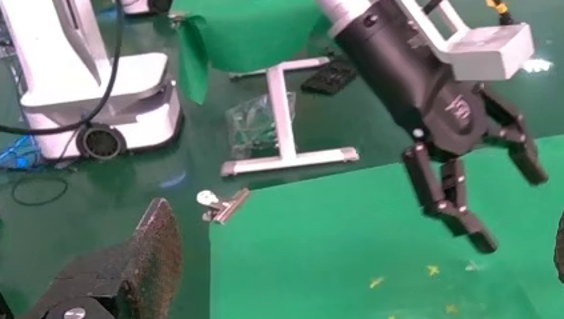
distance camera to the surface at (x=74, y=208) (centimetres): 210.5
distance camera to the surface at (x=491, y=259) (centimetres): 63.5
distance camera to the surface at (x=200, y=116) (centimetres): 261.1
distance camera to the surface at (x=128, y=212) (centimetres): 205.9
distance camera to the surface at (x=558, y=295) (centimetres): 58.0
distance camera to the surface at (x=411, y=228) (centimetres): 69.8
